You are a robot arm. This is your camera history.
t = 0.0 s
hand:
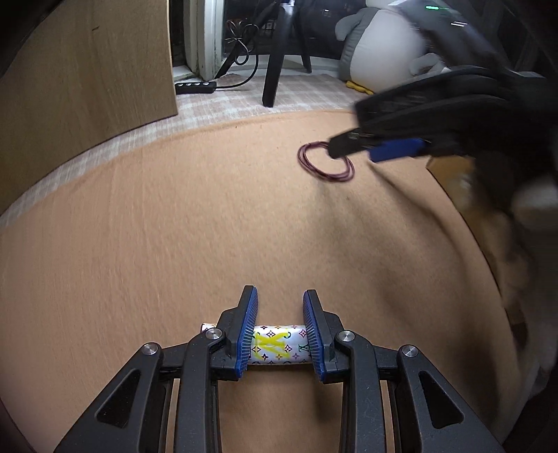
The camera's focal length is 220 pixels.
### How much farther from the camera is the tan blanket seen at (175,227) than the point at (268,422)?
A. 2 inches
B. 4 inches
A. 2 inches

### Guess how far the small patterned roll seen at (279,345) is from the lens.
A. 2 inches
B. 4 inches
B. 4 inches

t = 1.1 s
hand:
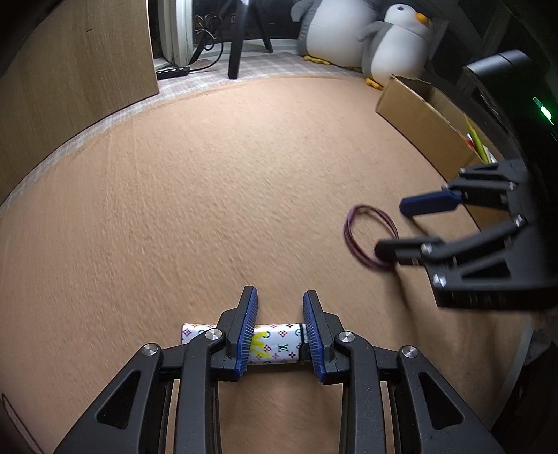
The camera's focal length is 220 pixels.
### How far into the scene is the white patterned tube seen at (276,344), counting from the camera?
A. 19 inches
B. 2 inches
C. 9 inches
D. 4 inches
D. 4 inches

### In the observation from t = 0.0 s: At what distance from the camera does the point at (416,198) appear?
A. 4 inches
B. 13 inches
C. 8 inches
C. 8 inches

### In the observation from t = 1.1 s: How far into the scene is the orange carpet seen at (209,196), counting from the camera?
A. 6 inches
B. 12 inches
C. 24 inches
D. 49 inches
A. 6 inches

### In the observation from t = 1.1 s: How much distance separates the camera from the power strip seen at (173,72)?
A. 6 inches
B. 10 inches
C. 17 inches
B. 10 inches

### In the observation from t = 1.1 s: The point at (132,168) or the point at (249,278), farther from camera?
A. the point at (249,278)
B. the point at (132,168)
B. the point at (132,168)

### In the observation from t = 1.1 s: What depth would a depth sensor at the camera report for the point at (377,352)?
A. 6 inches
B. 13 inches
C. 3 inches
C. 3 inches

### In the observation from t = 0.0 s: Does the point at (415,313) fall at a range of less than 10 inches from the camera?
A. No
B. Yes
B. Yes

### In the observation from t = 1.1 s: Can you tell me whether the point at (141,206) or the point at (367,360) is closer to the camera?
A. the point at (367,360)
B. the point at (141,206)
A. the point at (367,360)

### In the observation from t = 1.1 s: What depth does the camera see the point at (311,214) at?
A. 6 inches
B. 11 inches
A. 6 inches

